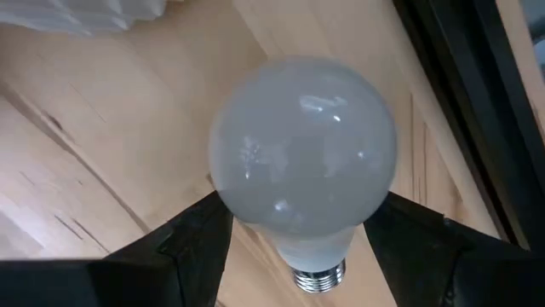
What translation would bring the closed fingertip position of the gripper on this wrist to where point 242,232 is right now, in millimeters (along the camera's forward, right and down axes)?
(18, -24, 19)

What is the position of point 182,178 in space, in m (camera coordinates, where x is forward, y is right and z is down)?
(0.117, -0.038, 0.012)

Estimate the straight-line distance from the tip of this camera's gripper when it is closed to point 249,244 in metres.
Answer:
0.039

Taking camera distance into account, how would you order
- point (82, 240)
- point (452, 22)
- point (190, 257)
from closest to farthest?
point (190, 257)
point (452, 22)
point (82, 240)

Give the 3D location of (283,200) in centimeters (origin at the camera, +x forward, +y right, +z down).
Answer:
(7.8, 0.3, 1.4)

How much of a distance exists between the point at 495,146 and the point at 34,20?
18.2cm

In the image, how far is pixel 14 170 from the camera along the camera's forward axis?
0.365 ft

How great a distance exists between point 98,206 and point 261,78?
0.093 m

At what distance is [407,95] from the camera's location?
11.3 centimetres

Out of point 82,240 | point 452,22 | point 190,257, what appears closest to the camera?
point 190,257

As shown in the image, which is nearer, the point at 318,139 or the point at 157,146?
the point at 318,139

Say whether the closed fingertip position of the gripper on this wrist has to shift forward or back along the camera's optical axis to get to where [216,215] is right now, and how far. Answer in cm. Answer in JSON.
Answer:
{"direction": "back", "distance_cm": 2.8}

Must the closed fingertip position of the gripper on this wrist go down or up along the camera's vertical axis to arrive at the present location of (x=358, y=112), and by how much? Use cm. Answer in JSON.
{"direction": "up", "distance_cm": 2.9}

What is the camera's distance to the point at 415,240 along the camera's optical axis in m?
0.073

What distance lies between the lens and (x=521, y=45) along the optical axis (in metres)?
0.104

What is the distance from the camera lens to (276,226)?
80mm

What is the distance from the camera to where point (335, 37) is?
0.344 feet

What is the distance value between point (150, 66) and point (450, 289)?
114mm

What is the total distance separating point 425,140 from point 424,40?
0.041m

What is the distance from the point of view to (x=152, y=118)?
109 millimetres

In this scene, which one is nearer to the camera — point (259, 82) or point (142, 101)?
point (259, 82)

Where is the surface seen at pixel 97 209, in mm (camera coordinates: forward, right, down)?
(119, -75, 26)

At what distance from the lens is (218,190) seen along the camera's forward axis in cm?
8.7

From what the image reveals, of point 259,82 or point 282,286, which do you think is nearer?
point 259,82

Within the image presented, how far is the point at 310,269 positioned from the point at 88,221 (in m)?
0.097

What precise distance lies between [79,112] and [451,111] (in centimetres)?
14.8

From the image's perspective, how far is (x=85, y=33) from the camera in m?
0.099
